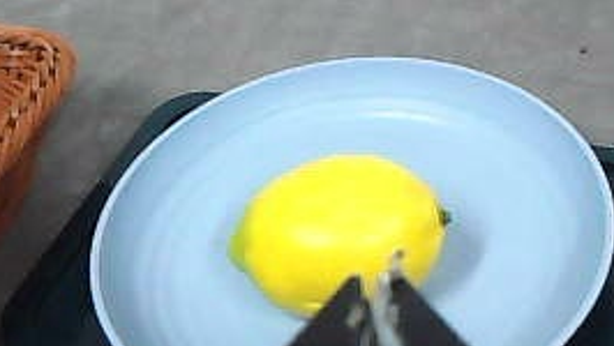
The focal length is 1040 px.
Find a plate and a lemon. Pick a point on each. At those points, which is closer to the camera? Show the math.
Plate: pixel (541, 178), depth ≈ 42.0 cm
Lemon: pixel (338, 227), depth ≈ 35.7 cm
Depths: 35.7 < 42.0
Answer: lemon
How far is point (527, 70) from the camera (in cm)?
51.1
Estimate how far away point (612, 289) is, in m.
0.393
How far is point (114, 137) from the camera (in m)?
0.502
